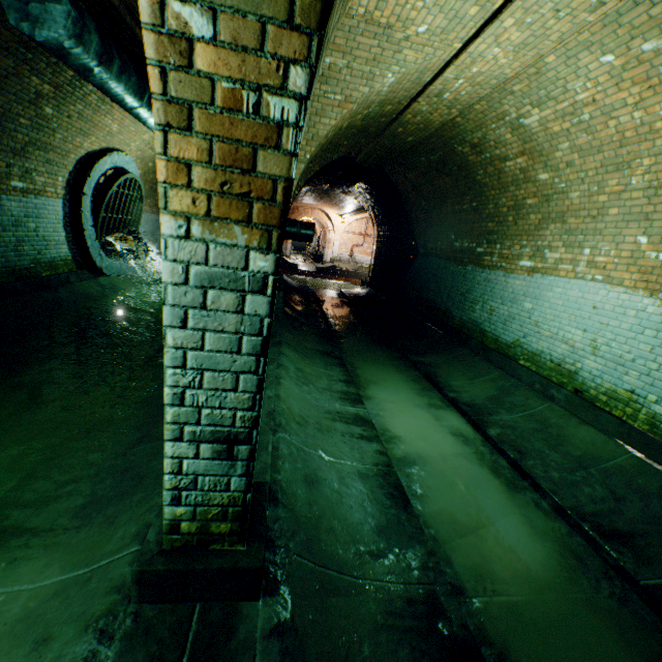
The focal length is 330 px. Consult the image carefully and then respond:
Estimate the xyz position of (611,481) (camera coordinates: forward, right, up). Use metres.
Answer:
(3.73, 3.17, -1.70)

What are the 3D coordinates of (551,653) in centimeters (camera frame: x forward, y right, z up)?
(217, 145, -211)

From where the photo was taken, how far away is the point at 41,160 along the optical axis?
262 inches

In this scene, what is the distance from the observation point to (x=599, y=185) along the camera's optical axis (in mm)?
4656

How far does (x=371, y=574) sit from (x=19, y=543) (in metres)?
2.36

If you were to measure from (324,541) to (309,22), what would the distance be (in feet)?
9.34

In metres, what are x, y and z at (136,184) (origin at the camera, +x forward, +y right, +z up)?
(9.68, -5.70, 4.28)

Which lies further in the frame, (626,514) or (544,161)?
(544,161)

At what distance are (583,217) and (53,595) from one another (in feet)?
23.0

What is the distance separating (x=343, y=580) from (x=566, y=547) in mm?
2271

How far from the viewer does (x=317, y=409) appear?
4.35 m

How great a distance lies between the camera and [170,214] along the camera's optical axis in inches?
49.6

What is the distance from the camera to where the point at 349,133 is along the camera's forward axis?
6.90 meters

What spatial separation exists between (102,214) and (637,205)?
423 inches

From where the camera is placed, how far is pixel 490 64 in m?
4.09

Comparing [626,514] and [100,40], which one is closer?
[626,514]

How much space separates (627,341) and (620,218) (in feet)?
5.48

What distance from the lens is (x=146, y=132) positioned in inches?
360

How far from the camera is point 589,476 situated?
12.6ft

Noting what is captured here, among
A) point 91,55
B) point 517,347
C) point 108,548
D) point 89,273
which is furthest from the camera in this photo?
point 89,273

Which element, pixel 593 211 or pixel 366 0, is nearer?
pixel 366 0

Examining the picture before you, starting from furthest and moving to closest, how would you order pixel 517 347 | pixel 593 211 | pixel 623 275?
pixel 517 347 > pixel 593 211 > pixel 623 275

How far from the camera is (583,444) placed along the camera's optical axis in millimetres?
4305
